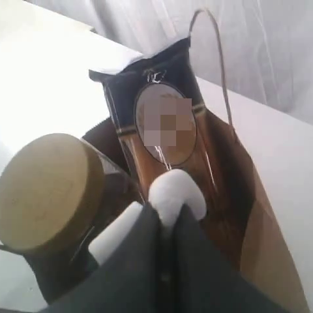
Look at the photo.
farther-by the tall brown paper bag at pixel x=266, y=254 vs point x=231, y=288 = 0.159m
point x=74, y=298 depth value = 0.063m
viewer distance to point x=240, y=290 = 0.068m
farther from viewpoint point x=46, y=13 vs point x=135, y=113 = Point x=46, y=13
